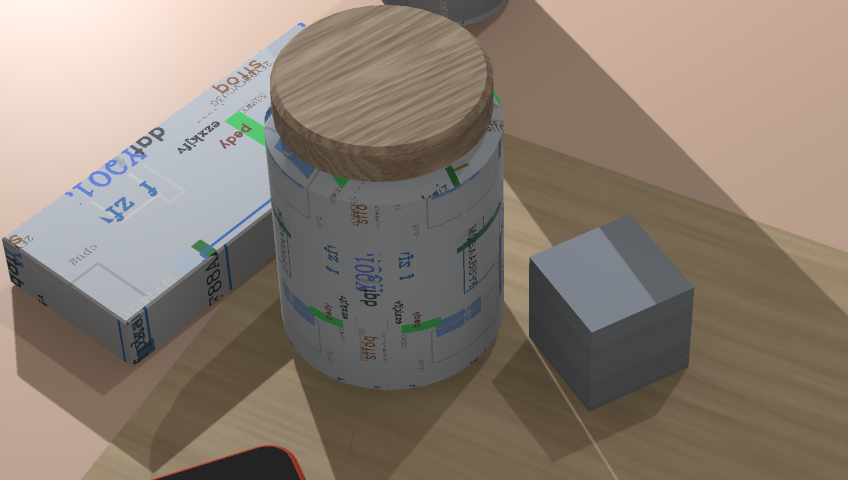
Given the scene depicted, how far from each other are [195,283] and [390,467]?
9.7 cm

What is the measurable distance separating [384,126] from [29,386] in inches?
6.59

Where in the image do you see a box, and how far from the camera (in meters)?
(159, 221), 0.874 meters

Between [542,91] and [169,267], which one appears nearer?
[169,267]

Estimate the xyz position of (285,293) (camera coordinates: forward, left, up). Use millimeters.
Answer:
(840, 46, -18)

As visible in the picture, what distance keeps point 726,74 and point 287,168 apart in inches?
9.06

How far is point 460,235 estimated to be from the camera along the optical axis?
800 millimetres

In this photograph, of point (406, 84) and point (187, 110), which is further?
point (187, 110)

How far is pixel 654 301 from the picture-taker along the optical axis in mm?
820

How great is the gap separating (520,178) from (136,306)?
155mm

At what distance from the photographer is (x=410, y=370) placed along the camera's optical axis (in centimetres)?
83.4

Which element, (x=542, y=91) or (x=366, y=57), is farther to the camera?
(x=542, y=91)

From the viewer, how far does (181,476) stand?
0.814 metres

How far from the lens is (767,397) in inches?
33.13

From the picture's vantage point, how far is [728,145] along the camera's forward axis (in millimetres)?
927

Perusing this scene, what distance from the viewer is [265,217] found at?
0.876 m

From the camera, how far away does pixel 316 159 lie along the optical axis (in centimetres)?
77.7

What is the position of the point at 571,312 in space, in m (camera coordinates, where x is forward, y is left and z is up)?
(0.820, -0.048, -0.023)
